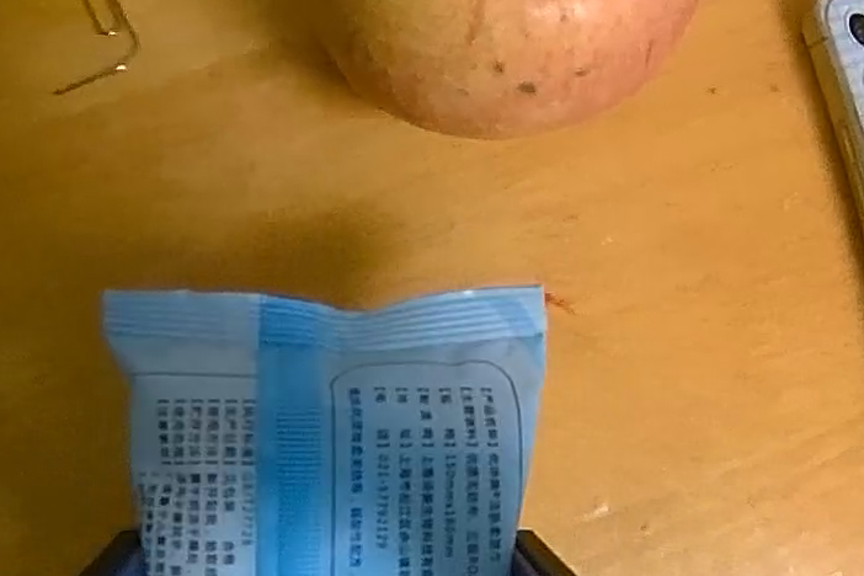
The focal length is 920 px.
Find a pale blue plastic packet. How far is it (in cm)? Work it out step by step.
Location: (329, 470)
Edge pixels: (144, 549), (511, 549)
Apparent size = 511 − 144 = 367 px
Physical size ≈ 5.4 cm
Depth = focal length × physical size ÷ apparent size = 920 × 5.4 ÷ 367 = 13.5 cm
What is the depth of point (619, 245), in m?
0.203
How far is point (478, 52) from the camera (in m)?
0.144
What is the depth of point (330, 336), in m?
0.142
